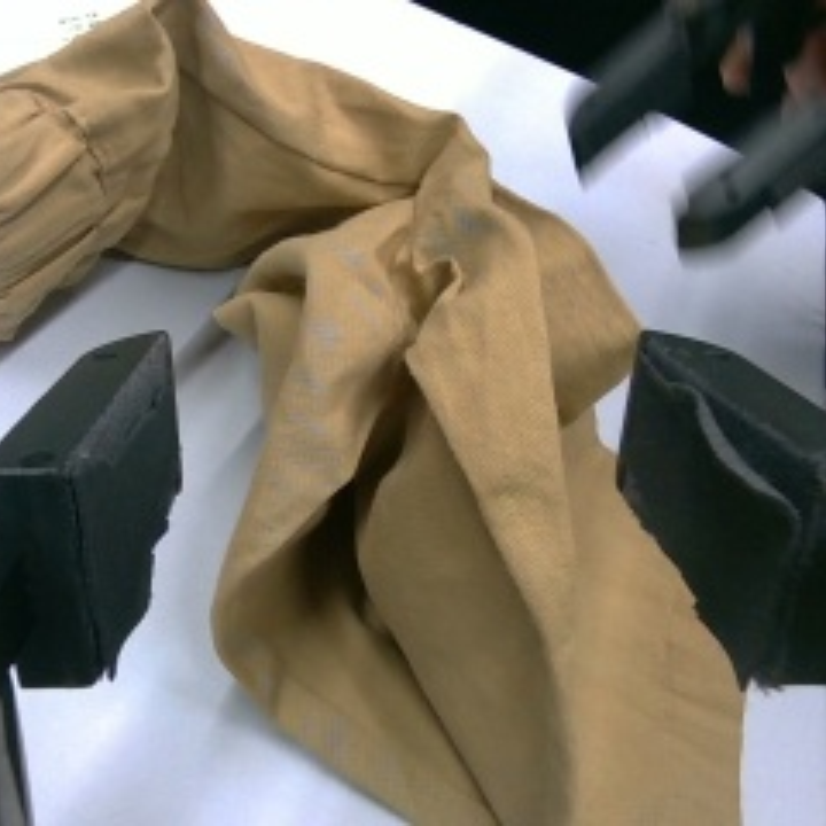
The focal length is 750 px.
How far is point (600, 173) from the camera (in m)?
0.40
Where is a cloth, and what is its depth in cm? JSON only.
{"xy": [462, 634], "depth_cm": 17.4}
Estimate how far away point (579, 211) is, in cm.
36.8
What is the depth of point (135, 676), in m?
0.18
